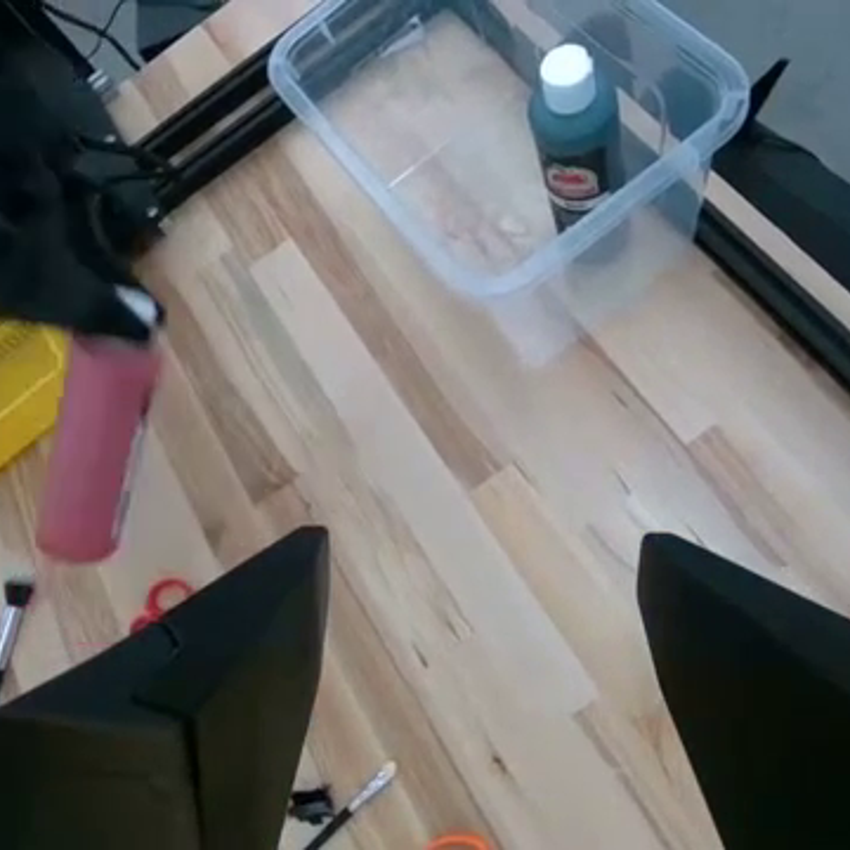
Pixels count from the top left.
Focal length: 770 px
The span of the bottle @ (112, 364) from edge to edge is 4 cm.
